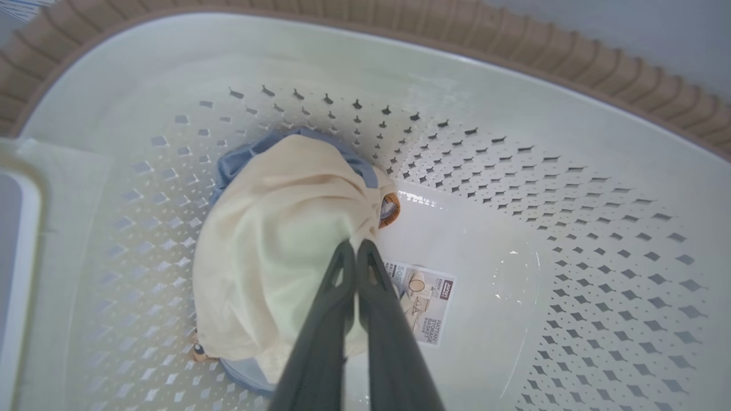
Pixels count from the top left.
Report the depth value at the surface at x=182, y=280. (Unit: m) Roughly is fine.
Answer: 0.17 m
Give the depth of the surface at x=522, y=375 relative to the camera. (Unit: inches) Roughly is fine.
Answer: 8 in
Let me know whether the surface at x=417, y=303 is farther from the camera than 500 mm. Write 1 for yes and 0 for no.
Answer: 0
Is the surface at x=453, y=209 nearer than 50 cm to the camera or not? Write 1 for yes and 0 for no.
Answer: 1
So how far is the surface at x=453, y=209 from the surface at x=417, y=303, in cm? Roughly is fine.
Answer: 8 cm
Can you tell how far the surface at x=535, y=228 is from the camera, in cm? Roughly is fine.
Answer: 20 cm
